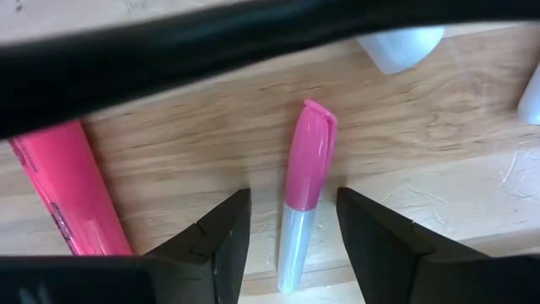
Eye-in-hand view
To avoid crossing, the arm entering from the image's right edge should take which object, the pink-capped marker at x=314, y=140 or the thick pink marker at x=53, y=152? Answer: the pink-capped marker
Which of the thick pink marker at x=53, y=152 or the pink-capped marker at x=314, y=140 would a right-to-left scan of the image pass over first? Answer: the pink-capped marker
